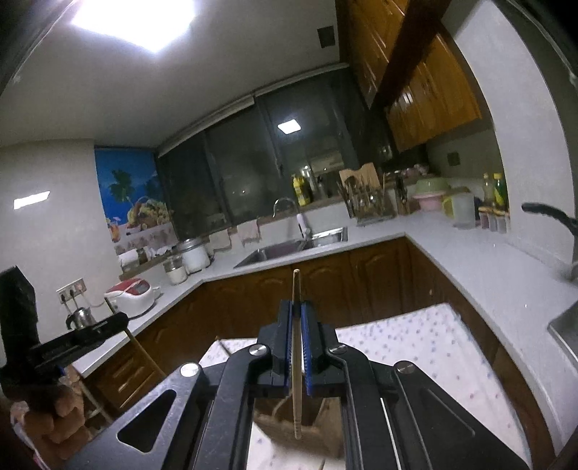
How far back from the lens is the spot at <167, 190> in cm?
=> 219 cm
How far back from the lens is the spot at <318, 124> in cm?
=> 175 cm
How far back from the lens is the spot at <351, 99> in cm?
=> 162 cm
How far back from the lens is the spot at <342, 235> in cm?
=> 147 cm
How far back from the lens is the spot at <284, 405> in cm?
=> 26 cm
